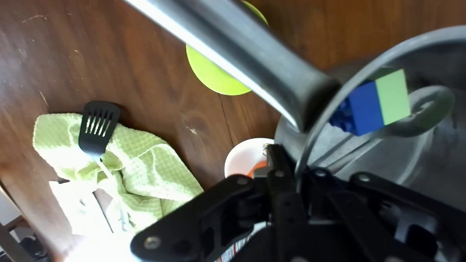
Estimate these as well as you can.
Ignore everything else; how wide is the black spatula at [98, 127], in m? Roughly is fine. 0.07 m.
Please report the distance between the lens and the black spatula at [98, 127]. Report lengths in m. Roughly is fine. 0.50 m.
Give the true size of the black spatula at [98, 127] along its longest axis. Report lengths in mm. 107 mm.
